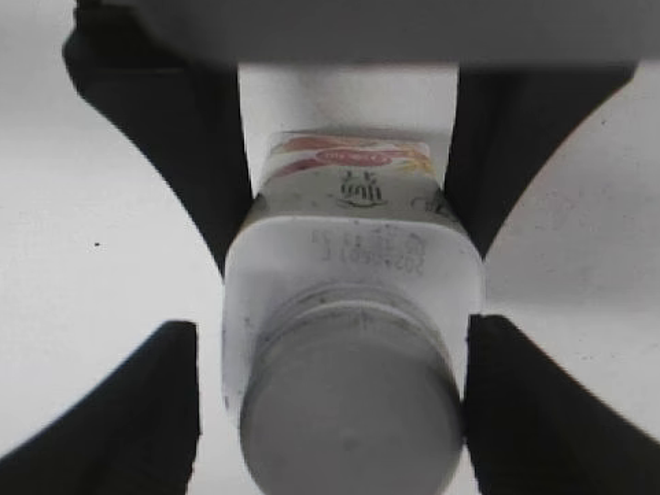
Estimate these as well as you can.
**distance from camera to the white cap near 351,432?
A) 6.7cm
B) 2.2cm
C) 3.8cm
D) 11.7cm**
D

**Which of the surface at 98,221 and the surface at 308,444 is the camera farther from?
A) the surface at 98,221
B) the surface at 308,444**
A

**From where this photo was taken, how far away is the surface at 211,480?
A) 27.5cm
B) 56.3cm**
A

**the surface at 410,451 further than 17cm from cam
A) No
B) Yes**
A

**What distance is the surface at 125,492 from the camera at?
A) 8.5cm
B) 5.5cm**
A

**The surface at 622,453: more than 20cm from the lens or not?
A) Yes
B) No**
B

**Report the point-to-point distance between the surface at 308,444 and the white cap near 351,432.**
0.8cm.

